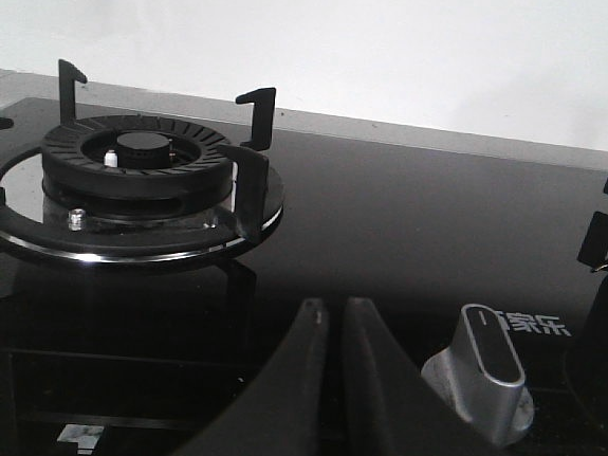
Question: The silver knob at column 478, row 376 within 0.2 metres of the fingers' ends?
Answer: yes

